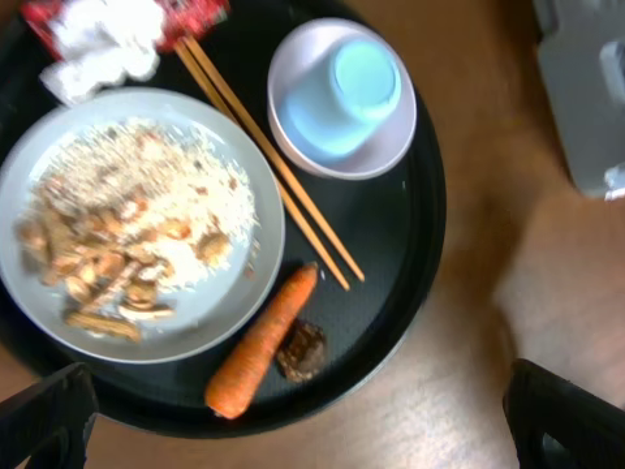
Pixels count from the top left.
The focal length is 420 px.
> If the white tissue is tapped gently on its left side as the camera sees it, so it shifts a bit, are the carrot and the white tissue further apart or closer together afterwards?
closer together
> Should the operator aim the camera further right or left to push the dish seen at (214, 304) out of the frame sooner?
right
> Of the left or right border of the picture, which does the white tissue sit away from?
right
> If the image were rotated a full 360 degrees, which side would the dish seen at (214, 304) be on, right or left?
left
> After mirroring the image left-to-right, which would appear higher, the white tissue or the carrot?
the white tissue
